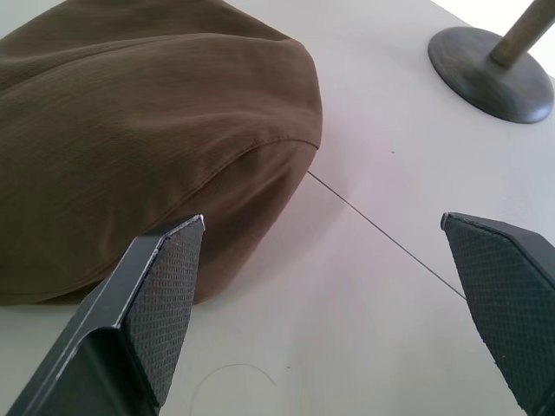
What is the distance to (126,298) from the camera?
2.37 inches

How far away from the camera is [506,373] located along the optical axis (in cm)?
7.4

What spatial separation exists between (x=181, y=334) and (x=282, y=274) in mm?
137

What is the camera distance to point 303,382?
0.602 ft

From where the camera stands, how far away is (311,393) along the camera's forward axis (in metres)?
0.182

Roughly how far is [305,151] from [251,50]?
0.225ft

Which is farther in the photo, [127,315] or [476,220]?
[476,220]

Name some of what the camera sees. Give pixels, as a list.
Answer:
- cap (146, 131)

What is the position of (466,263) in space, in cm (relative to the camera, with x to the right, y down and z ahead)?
(5.1, 1.5, 9.0)

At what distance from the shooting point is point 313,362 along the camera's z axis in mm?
191

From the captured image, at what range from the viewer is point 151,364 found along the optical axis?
6.5 cm

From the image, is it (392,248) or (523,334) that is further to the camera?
(392,248)

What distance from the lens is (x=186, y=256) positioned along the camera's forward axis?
3.43 inches

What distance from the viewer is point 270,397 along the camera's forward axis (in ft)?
0.578

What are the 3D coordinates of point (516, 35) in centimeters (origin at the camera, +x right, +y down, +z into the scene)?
(26.1, -18.4, 36.2)

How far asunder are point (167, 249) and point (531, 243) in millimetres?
78

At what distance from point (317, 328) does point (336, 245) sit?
0.059 meters

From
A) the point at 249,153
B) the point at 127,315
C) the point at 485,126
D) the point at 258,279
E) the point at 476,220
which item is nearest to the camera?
the point at 127,315
